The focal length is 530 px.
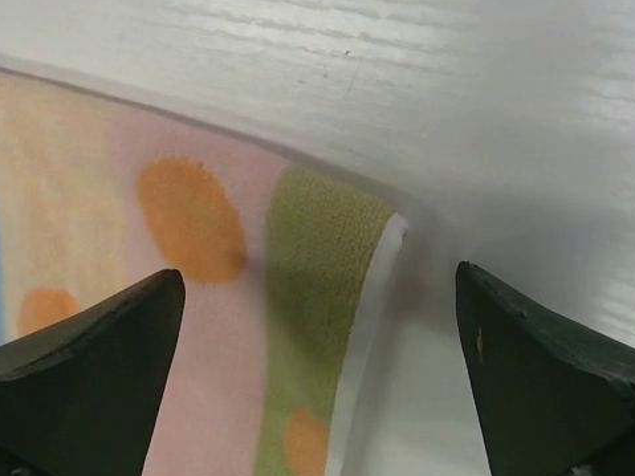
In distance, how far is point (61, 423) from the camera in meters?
0.088

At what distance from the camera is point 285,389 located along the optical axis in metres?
0.179

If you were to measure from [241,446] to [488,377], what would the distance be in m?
0.110

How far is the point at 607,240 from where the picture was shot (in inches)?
5.18

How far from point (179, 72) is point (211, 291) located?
72mm

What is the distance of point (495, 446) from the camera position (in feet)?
0.387

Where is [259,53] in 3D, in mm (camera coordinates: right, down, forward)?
(-17, -53, 150)

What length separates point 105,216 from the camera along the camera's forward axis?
0.623ft

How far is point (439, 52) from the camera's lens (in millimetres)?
132

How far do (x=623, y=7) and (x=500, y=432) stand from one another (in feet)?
0.328

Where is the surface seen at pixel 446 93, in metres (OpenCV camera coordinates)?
(0.034, -0.038, 0.135)

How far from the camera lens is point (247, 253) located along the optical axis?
6.58 inches

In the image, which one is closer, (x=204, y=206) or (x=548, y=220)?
(x=548, y=220)

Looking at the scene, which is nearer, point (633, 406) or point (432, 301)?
point (633, 406)

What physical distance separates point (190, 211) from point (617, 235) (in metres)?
0.125

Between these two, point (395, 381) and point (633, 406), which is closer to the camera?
point (633, 406)

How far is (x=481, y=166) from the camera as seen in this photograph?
137 mm

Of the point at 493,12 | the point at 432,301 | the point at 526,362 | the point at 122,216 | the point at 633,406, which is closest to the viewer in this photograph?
the point at 633,406

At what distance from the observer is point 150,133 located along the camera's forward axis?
17.1 cm

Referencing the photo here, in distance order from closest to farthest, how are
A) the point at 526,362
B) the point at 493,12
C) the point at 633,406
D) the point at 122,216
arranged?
1. the point at 633,406
2. the point at 526,362
3. the point at 493,12
4. the point at 122,216

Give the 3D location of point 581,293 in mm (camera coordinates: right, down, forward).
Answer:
(71, 15, 138)

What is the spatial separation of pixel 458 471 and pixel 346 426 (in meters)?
0.038

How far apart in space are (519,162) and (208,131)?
92 millimetres
